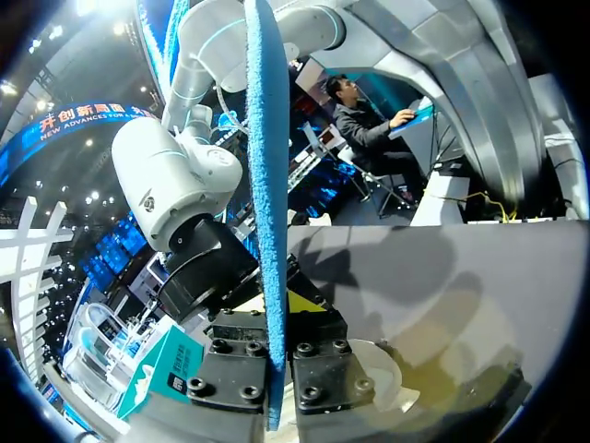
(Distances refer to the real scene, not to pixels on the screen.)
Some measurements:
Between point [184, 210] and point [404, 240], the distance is 0.34 m.
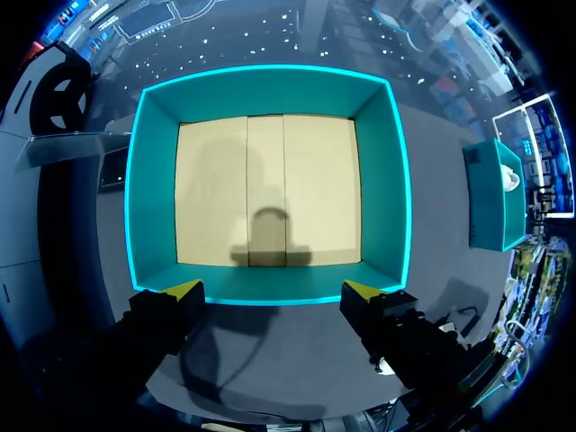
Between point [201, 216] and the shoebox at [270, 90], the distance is 0.25 m.
